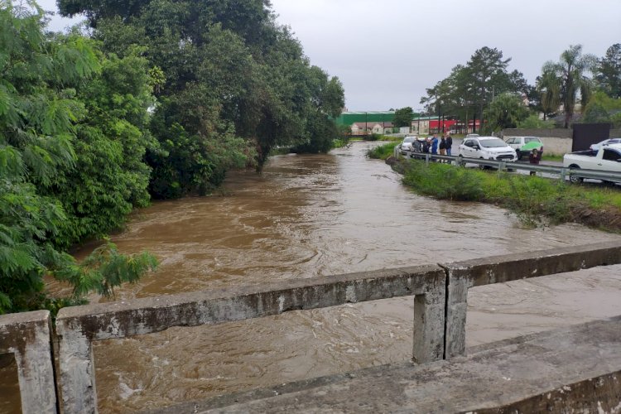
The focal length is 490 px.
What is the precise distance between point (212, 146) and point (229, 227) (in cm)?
583

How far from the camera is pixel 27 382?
8.01 ft

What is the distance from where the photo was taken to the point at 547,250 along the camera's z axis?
3.76 meters

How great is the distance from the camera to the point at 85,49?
4461 millimetres

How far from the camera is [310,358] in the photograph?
6035 mm

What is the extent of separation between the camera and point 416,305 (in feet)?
10.9

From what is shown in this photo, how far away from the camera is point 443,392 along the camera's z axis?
9.59ft

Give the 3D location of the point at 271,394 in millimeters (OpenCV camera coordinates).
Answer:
(-237, 1152, 3041)

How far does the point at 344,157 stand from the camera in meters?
46.4

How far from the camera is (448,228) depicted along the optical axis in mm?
13477

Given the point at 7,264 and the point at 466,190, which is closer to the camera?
the point at 7,264

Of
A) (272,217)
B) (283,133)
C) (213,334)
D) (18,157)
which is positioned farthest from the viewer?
(283,133)

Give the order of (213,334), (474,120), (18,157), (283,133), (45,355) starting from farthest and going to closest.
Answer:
(474,120)
(283,133)
(213,334)
(18,157)
(45,355)

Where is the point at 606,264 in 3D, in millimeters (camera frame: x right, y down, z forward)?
(2348, 456, 3926)

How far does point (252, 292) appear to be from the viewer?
2.90m

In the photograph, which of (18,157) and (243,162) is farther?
(243,162)

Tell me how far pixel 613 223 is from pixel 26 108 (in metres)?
13.2

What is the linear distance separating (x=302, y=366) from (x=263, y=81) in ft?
61.1

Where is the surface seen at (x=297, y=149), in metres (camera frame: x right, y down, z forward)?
(-1.38, -6.20, 53.31)

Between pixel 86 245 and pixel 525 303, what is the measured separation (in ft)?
32.4

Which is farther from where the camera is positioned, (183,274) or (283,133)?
(283,133)

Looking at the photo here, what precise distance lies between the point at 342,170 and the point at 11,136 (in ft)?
92.6

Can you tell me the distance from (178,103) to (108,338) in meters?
17.2
